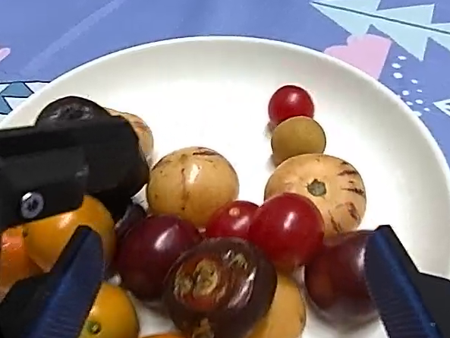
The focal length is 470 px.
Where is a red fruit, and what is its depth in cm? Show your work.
Pixel: (287, 225)
Edges: (264, 203), (313, 255)
Size in pixels = √((313 - 264)² + (255 - 203)²) = 71 px
True size ≈ 2.9 cm
Depth = focal length × true size / size in pixels = 470 × 2.9 / 71 = 19.2 cm
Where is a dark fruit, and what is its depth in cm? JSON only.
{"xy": [221, 286], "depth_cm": 15.1}
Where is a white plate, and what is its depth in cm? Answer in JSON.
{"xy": [199, 91], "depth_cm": 30.1}
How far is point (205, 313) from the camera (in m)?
0.15
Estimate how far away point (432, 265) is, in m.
0.18
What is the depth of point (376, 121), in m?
0.25
